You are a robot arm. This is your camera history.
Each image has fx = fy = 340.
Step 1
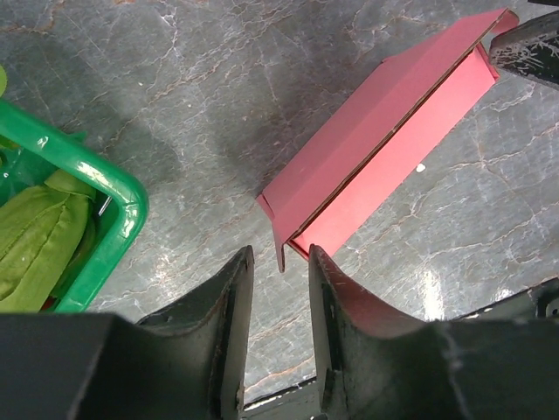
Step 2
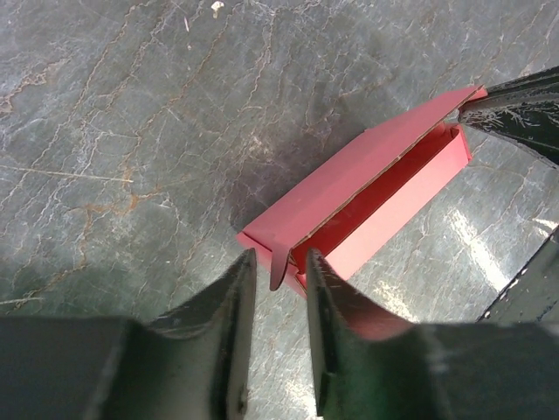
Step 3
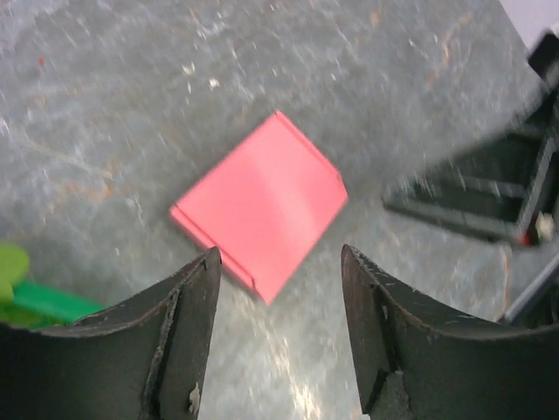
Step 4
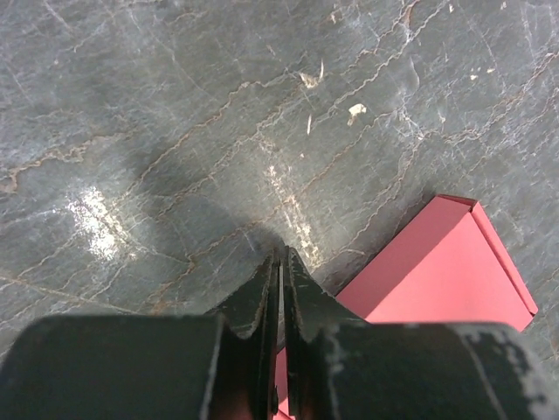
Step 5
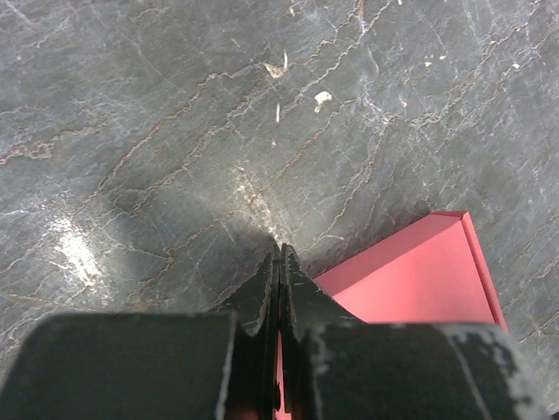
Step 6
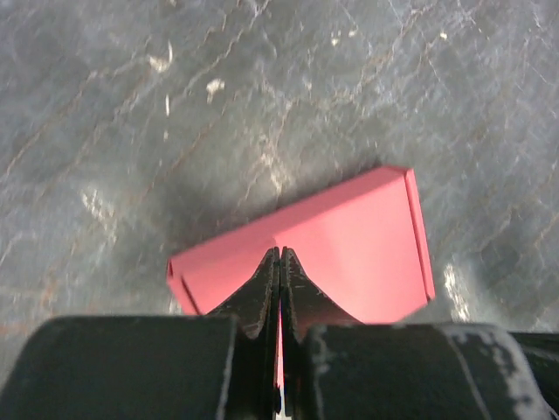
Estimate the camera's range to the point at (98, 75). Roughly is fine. 0.14 m
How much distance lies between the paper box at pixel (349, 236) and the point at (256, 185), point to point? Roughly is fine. 0.05 m
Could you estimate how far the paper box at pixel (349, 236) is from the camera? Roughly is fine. 0.17 m
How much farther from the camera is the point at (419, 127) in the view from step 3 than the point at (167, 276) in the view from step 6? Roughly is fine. 0.23 m
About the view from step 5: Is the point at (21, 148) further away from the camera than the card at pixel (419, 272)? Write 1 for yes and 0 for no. 0
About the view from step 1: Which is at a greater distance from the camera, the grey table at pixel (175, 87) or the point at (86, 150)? the grey table at pixel (175, 87)
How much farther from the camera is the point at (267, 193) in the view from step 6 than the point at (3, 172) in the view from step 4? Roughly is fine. 0.06 m
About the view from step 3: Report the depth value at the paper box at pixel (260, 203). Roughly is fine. 0.27 m
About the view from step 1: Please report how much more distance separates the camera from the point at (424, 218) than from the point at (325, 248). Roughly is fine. 0.11 m
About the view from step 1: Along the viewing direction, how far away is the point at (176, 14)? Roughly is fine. 0.19 m
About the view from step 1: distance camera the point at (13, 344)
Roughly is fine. 0.03 m
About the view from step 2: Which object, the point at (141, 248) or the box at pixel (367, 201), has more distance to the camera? the point at (141, 248)
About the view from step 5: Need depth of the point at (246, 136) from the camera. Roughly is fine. 0.14 m
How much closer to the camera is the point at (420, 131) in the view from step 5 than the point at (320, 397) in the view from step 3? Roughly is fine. 0.10 m
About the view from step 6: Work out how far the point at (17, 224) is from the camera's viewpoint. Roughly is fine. 0.15 m
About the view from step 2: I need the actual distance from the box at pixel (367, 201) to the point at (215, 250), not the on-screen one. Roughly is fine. 0.12 m
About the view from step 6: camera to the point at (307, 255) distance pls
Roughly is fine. 0.16 m
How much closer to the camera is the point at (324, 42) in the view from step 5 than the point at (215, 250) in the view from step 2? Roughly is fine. 0.09 m
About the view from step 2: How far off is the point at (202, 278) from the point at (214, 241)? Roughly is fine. 0.03 m
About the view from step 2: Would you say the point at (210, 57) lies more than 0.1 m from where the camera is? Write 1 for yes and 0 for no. 1
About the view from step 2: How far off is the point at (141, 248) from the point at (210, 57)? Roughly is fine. 0.13 m
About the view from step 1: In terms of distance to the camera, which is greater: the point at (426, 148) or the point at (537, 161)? the point at (537, 161)
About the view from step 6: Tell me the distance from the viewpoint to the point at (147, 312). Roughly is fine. 0.17 m
